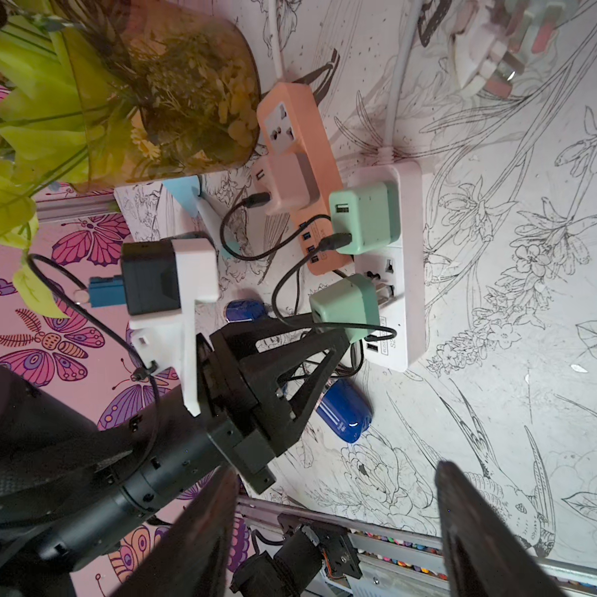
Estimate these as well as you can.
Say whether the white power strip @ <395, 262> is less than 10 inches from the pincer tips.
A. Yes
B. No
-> A.
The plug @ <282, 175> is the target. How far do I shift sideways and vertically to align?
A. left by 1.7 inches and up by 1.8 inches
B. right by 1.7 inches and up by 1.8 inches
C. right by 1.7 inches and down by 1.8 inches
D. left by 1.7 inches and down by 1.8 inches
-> A.
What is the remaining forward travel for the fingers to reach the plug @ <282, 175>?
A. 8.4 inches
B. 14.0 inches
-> A.
